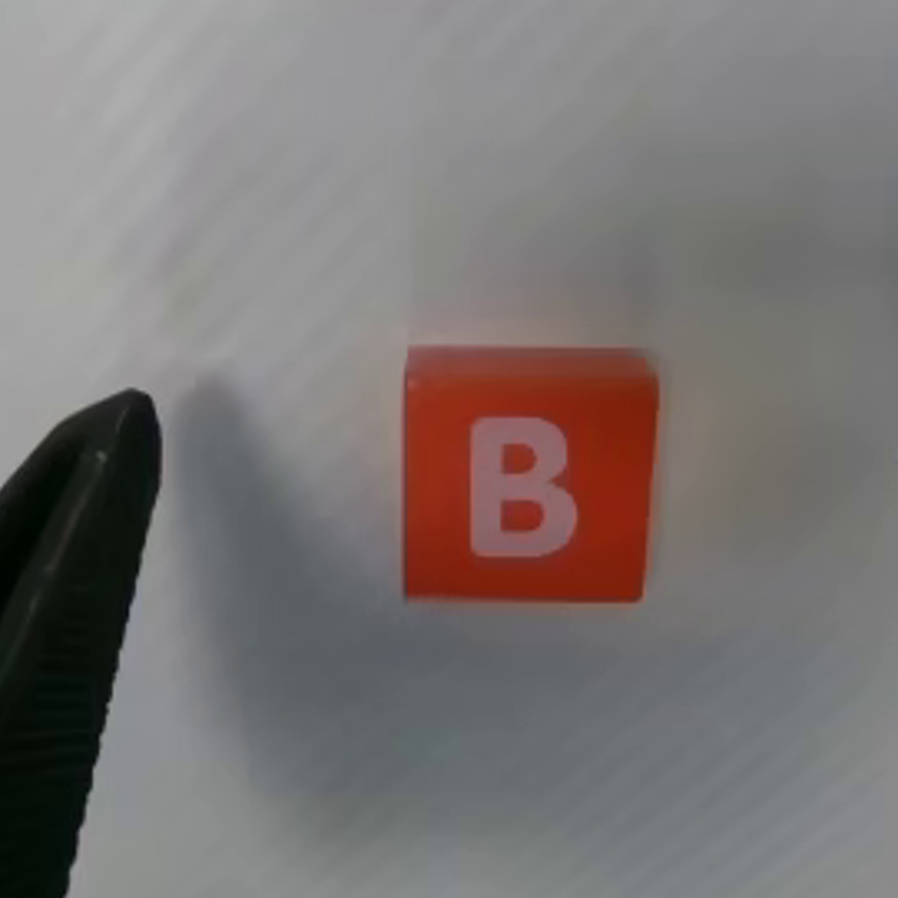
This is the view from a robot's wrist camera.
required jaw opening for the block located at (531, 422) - 1.2 in
